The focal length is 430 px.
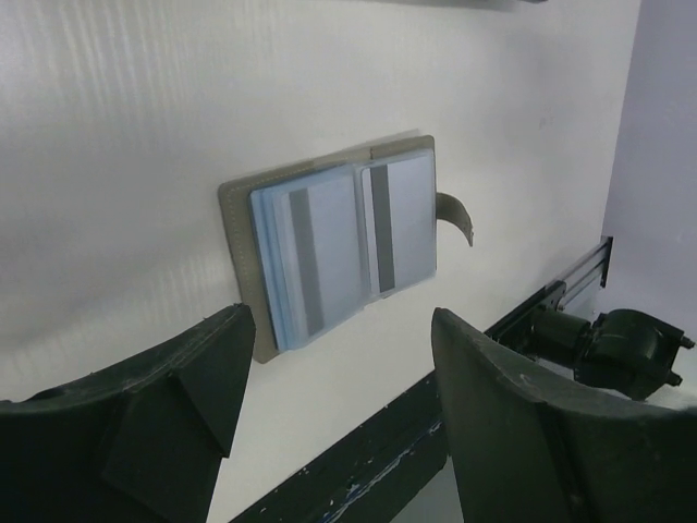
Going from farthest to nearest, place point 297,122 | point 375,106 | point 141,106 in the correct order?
point 375,106 > point 297,122 > point 141,106

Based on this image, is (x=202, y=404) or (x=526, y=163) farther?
(x=526, y=163)

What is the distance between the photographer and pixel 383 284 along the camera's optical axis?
11.44 inches

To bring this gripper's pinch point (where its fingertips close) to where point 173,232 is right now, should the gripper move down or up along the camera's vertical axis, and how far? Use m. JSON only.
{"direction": "up", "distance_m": 0.031}

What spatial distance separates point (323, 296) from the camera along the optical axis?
25.5 centimetres

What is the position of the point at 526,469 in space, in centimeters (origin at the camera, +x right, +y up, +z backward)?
(2.6, -3.1, -6.4)

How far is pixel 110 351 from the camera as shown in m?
0.184

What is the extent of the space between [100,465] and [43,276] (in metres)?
0.130

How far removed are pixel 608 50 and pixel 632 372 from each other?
37.8cm

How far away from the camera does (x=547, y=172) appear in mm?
465

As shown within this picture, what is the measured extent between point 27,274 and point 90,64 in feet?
0.266

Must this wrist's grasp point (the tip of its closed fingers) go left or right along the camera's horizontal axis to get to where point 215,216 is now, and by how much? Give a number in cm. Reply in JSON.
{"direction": "left", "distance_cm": 6.2}

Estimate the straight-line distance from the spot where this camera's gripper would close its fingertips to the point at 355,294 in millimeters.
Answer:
125

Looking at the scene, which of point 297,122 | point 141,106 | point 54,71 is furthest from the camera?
point 297,122

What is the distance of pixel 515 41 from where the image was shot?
35.6 centimetres

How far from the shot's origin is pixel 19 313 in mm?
158

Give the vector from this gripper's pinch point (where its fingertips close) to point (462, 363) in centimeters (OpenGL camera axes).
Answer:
(3.1, -0.7, 4.7)

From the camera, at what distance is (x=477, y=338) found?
0.352ft

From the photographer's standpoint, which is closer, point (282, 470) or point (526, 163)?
point (282, 470)

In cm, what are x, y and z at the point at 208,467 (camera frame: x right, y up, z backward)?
(-3.6, -5.0, -10.5)

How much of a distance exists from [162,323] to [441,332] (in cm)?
13.6

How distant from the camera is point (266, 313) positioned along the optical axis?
23.5 cm

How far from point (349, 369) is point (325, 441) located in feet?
0.178

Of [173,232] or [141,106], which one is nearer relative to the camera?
[141,106]

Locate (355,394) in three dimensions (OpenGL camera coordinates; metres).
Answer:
(0.002, -0.095, -0.315)

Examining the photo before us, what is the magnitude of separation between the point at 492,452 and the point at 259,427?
205 millimetres

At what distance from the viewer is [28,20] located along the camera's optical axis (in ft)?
0.463
